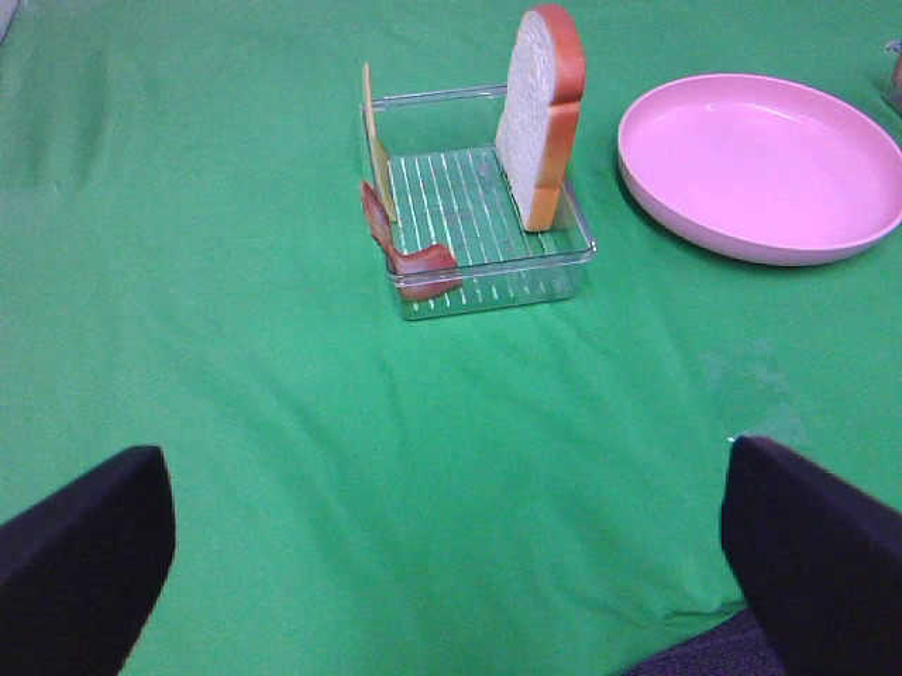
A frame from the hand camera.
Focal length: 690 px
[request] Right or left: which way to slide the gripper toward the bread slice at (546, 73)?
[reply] Right
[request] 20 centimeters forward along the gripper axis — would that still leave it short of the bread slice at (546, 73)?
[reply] Yes
